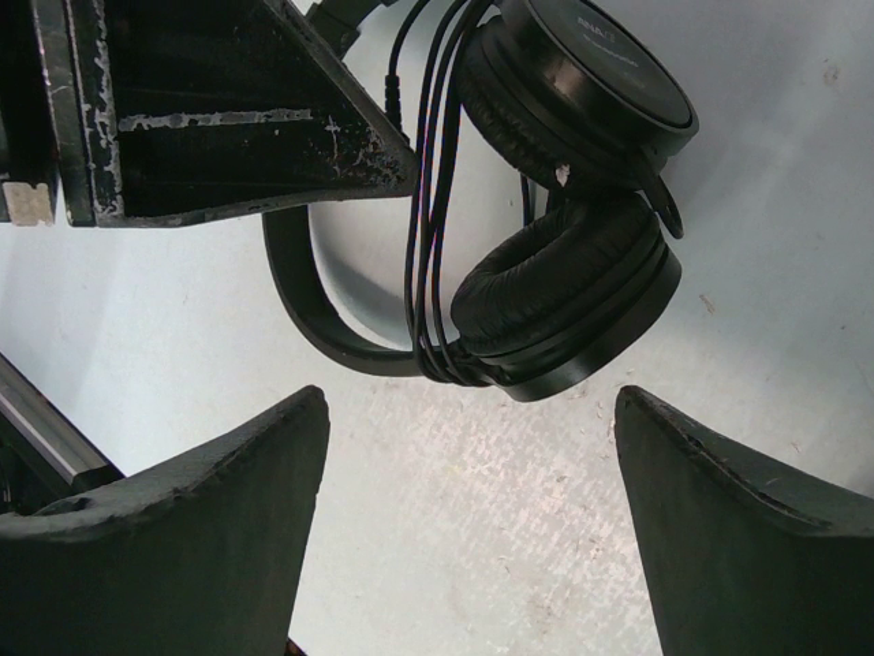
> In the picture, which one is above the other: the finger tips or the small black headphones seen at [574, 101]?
In the picture, the small black headphones seen at [574, 101] is above the finger tips.
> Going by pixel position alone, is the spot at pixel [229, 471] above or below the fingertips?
The spot at pixel [229, 471] appears below the fingertips in the photo.
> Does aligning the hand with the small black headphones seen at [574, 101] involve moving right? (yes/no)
yes
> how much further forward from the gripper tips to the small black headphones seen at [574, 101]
0.055 m or so.
